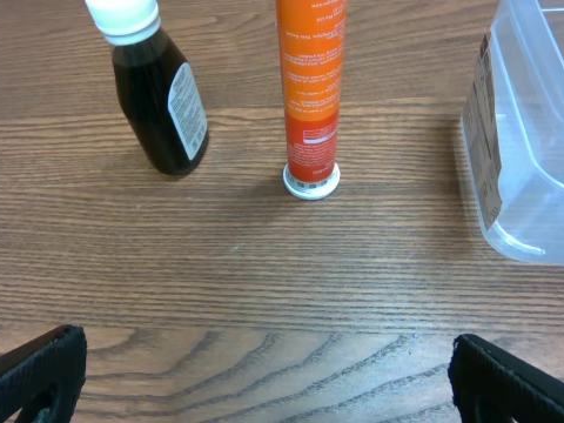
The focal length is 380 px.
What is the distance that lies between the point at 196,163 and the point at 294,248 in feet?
0.289

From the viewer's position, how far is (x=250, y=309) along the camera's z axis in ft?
0.646

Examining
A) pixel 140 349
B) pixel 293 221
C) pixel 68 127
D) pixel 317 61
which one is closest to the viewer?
pixel 317 61

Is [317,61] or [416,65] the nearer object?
[317,61]

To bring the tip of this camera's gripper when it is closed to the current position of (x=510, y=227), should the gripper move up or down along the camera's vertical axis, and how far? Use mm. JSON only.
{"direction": "up", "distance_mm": 27}

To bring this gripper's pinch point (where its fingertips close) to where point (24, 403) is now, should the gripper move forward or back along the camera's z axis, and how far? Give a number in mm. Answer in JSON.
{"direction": "back", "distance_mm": 24}

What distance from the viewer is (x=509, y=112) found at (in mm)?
162

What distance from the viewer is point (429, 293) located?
7.70 inches

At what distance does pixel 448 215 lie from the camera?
0.219 meters

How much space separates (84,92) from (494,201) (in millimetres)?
301

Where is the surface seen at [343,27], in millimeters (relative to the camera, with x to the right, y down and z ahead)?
(24, -72, 150)

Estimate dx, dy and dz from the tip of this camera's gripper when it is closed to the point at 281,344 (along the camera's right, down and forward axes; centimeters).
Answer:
(0.4, 3.1, 9.2)

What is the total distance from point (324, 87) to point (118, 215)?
0.493 ft

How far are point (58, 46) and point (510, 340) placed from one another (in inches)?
16.16

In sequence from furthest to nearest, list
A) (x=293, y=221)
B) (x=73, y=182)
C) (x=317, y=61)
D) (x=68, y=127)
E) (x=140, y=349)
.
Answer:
1. (x=68, y=127)
2. (x=73, y=182)
3. (x=293, y=221)
4. (x=140, y=349)
5. (x=317, y=61)

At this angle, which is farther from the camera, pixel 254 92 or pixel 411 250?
pixel 254 92

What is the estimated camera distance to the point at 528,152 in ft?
0.488

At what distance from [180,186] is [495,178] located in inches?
6.88

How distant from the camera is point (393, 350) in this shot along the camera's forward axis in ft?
0.597

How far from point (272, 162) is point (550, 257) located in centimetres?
15.9

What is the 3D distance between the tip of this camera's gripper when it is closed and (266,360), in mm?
96

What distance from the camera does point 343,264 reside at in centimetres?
20.7

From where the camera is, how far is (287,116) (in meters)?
0.189

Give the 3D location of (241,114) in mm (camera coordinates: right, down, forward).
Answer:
(-29, -70, 275)

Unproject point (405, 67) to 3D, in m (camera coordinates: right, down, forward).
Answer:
(0.093, -0.108, 0.289)

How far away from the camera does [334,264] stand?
8.16 inches

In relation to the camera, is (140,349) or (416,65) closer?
(140,349)
